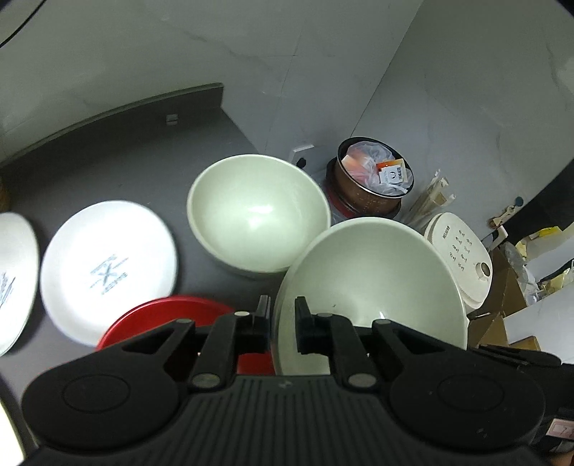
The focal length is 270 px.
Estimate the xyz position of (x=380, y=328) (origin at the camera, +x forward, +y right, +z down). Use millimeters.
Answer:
(88, 34, 33)

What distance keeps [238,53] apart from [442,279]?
1.557 feet

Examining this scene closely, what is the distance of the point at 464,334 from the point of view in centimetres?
15.4

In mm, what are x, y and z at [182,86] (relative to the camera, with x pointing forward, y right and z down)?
(389, -182, -267)

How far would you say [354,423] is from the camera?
1.74 inches

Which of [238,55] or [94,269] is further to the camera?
[238,55]

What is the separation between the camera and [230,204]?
326 millimetres

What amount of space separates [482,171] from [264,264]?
667 mm

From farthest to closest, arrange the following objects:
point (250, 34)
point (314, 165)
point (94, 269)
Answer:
point (314, 165) > point (250, 34) > point (94, 269)

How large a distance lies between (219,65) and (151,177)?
0.795ft

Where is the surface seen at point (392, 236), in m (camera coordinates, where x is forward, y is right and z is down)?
(0.188, 0.078, -0.002)

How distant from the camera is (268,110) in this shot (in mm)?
575

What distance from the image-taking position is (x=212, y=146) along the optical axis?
0.40 metres

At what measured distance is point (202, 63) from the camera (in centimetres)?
37.2

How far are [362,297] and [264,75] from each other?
0.48 metres

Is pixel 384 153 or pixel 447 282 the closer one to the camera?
pixel 447 282

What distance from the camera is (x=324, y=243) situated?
0.584 feet

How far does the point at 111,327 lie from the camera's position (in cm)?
16.9

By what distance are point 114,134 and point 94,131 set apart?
37mm

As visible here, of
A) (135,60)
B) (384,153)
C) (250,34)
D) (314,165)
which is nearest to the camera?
(135,60)

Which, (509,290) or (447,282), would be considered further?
(509,290)

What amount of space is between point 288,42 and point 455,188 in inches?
23.96

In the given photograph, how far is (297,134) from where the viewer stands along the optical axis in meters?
0.73
